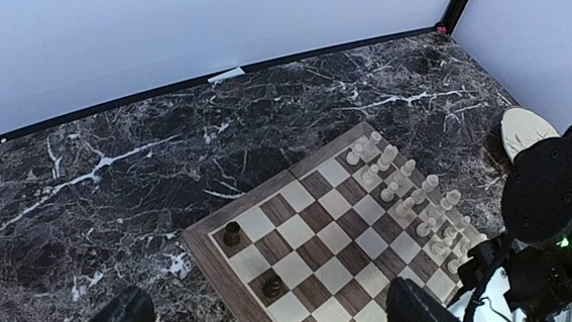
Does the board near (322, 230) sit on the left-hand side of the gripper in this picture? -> No.
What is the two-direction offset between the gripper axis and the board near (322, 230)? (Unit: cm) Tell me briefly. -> Move the gripper 6.0 cm right and 16.4 cm down.
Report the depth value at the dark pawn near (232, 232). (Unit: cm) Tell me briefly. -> Its depth is about 31.4 cm.
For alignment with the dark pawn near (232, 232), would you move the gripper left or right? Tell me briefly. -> I'd say left.
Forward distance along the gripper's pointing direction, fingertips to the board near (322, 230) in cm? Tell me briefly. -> The board near (322, 230): 21.3 cm.
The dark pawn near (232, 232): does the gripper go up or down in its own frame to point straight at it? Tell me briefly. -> Shift down.
